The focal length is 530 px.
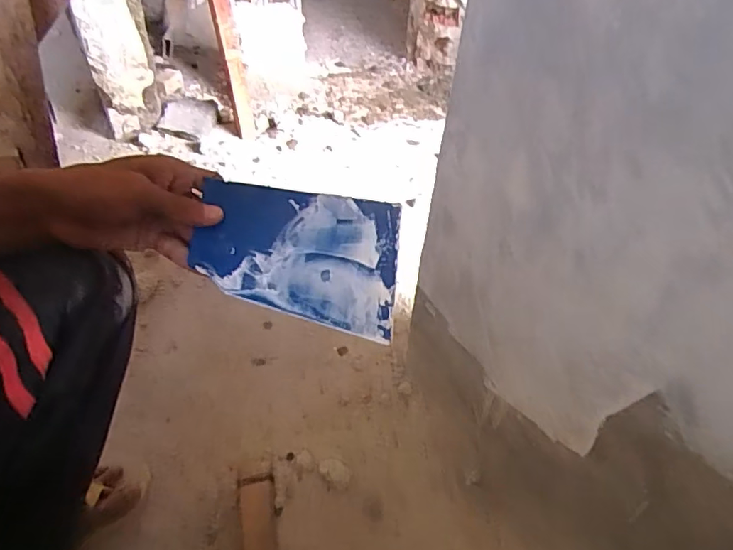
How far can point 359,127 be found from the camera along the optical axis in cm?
126.2

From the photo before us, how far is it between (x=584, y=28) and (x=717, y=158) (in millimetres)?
122

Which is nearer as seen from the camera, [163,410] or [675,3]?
[675,3]

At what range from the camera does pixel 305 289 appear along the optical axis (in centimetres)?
36.9

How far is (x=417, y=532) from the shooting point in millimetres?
616

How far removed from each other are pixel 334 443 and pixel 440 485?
0.142 meters

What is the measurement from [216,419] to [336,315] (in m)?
0.413

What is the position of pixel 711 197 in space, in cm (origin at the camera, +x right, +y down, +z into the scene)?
(19.8, -4.5, 30.4)

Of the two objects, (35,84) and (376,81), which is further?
(376,81)

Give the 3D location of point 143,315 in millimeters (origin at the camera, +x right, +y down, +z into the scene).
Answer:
(-343, 63, 817)

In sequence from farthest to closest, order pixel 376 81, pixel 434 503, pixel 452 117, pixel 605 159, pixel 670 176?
pixel 376 81 > pixel 434 503 > pixel 452 117 > pixel 605 159 > pixel 670 176

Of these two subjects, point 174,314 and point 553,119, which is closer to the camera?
point 553,119

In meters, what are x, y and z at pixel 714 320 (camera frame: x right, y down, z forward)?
(0.212, 0.028, 0.323)

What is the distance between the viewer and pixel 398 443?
2.263 feet

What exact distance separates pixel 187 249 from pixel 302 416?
0.394m

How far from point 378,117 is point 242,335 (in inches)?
29.29

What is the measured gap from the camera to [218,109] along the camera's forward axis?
1.276 m

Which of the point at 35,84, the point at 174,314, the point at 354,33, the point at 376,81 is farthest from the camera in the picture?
the point at 354,33

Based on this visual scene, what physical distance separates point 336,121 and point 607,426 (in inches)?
39.77

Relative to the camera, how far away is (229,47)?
3.466 feet

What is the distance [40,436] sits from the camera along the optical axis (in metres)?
0.558

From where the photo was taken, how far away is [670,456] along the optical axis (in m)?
0.386

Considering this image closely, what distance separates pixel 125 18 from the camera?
1018 millimetres
